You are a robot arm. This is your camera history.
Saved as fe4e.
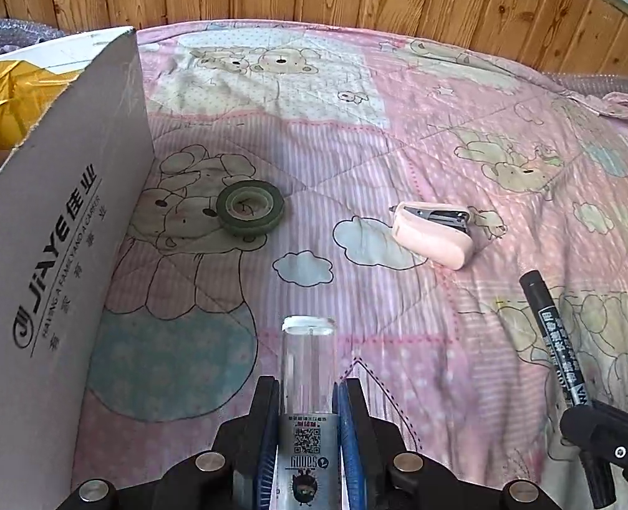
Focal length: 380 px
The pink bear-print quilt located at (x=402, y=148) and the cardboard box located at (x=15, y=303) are 0.320 metres apart.
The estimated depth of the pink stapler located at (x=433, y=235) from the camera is 0.250 metres.
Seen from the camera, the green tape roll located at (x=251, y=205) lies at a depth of 0.276 metres.
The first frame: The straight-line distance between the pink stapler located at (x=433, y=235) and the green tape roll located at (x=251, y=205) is 0.131 metres.
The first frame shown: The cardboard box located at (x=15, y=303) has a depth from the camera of 0.119 metres.
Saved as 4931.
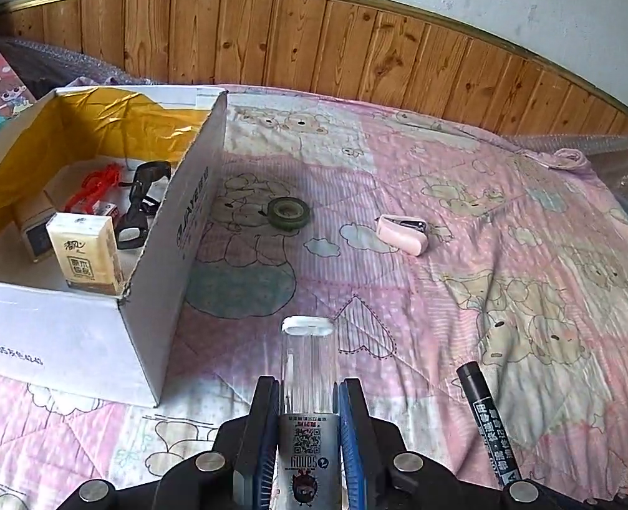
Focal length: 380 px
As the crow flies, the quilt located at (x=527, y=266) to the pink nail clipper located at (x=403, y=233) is 0.191 metres.
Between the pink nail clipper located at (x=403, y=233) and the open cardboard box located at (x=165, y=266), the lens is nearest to the open cardboard box.
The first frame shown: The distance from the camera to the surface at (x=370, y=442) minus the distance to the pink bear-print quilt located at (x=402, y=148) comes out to -0.254 metres.
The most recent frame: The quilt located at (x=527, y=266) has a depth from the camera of 0.452 metres.
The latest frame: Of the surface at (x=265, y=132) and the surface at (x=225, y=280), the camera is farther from the surface at (x=265, y=132).
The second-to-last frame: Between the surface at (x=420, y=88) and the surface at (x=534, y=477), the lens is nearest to the surface at (x=534, y=477).
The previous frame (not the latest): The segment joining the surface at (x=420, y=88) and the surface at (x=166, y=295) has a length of 0.379 metres.
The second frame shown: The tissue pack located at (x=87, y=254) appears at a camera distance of 0.271 metres.
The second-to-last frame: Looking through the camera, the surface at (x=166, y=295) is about 0.222 metres away.
